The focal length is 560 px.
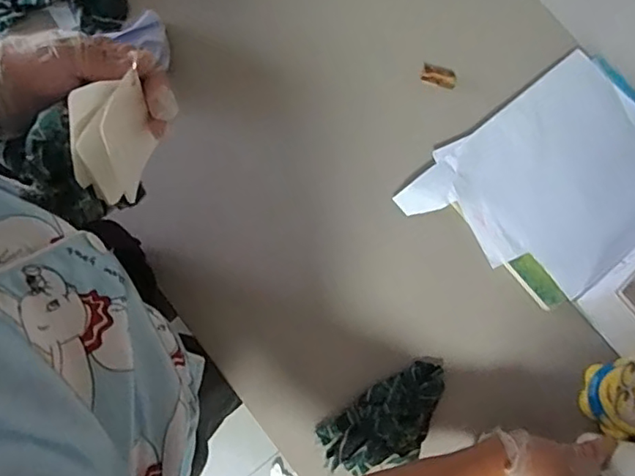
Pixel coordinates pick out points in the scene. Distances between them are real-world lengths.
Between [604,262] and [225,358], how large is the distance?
16.79 inches

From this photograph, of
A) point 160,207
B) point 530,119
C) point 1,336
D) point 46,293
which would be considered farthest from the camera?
point 530,119

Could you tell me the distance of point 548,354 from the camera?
1.991 feet

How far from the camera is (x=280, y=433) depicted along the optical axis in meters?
0.59

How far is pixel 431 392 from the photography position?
1.888 feet

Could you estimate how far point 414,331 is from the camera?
61.2 cm

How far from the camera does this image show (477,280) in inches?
24.21

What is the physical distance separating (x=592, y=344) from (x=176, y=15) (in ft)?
1.99

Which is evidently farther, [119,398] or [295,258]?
[295,258]

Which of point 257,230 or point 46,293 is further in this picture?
point 257,230

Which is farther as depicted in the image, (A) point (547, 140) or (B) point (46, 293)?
(A) point (547, 140)

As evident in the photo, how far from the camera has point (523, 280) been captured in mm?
609

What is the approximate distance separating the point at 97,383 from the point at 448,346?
404 millimetres

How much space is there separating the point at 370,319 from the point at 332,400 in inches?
3.78

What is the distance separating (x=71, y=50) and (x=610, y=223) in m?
0.56

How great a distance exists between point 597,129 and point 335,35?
33.4cm

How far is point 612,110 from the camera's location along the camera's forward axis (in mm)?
651

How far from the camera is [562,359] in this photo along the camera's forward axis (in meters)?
0.61

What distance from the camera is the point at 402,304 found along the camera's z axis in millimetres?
617

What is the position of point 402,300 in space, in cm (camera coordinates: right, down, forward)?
(9.4, 7.0, 61.7)

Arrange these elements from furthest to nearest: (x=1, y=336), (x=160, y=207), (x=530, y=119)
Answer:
1. (x=530, y=119)
2. (x=160, y=207)
3. (x=1, y=336)

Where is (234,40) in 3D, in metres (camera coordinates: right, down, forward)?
(-0.104, -0.244, 0.689)

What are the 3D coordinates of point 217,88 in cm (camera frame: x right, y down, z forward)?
(-12.3, -18.3, 68.3)
